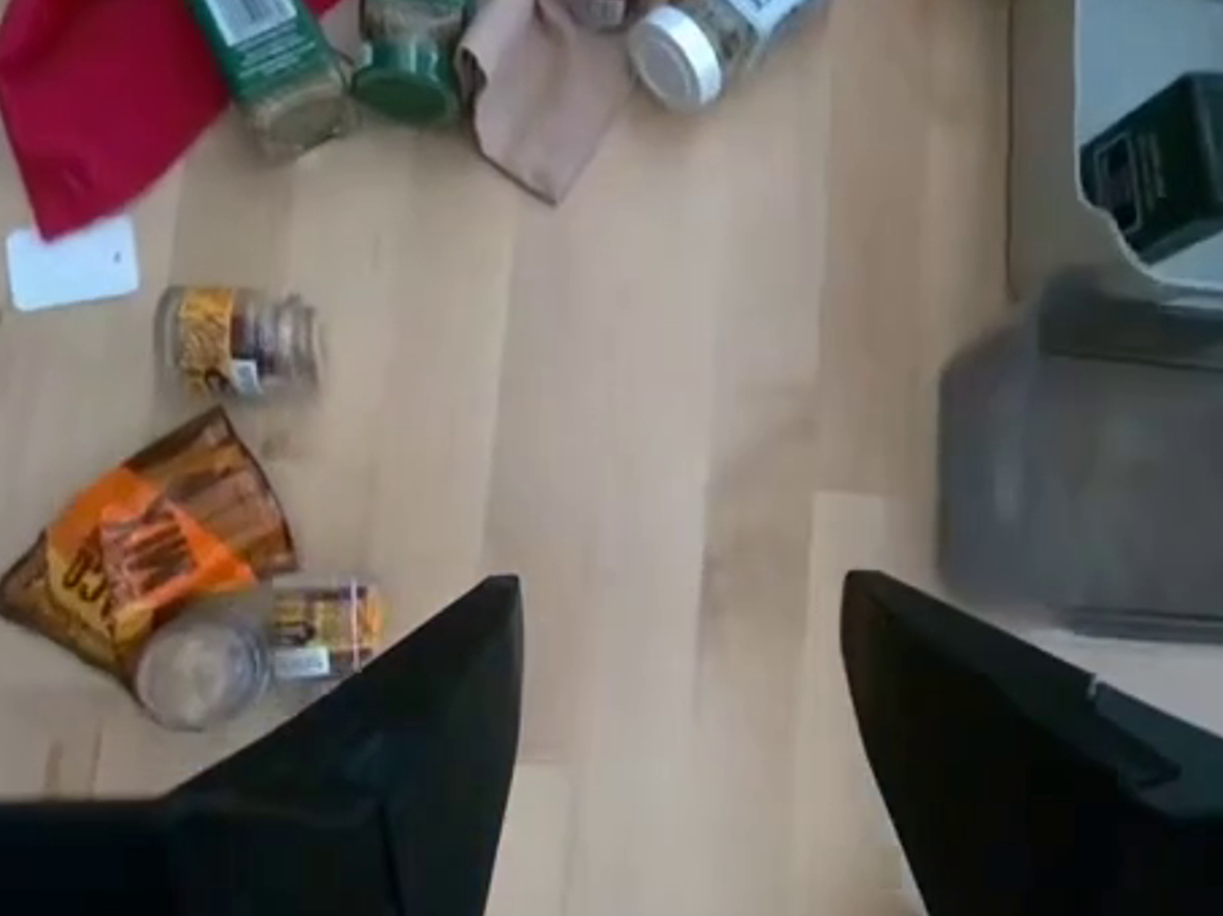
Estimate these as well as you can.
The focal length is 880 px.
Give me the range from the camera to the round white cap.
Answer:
approx. 36.6 cm
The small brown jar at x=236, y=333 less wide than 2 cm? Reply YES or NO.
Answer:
NO
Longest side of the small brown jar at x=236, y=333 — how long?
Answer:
approx. 5.8 cm
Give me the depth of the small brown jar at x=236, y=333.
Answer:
approx. 32.6 cm
